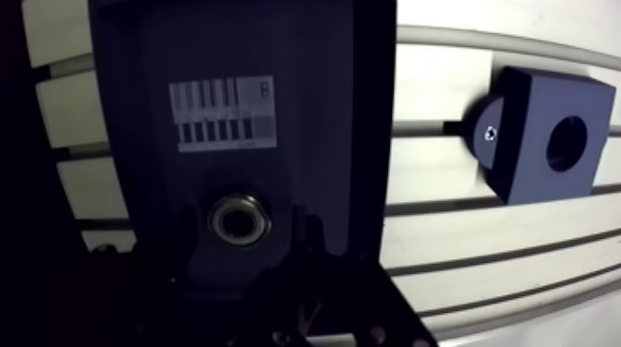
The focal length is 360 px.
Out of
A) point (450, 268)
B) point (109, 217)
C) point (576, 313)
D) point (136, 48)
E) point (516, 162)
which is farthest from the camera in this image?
point (576, 313)

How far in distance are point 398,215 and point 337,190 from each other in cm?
4.6

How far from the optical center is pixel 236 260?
20.3 centimetres

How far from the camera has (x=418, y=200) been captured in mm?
200

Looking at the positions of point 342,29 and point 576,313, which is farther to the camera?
point 576,313

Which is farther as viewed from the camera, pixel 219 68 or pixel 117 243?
pixel 117 243

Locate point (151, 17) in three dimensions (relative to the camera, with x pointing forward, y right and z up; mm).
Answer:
(138, -71, 76)

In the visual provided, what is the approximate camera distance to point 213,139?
169 mm

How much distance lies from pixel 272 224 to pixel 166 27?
11.2cm

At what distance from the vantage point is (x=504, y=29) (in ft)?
0.50

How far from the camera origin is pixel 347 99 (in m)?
0.16

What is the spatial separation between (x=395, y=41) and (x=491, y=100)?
7.4 centimetres

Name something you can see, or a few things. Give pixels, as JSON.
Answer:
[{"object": "dark blue housing", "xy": [547, 144]}]

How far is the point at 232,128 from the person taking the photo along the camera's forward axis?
0.548 ft

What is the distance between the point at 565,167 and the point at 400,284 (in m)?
0.14

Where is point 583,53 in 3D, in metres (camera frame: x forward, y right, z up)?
(0.164, 0.177, 0.083)

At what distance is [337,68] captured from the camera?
6.16 inches

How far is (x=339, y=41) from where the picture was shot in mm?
150
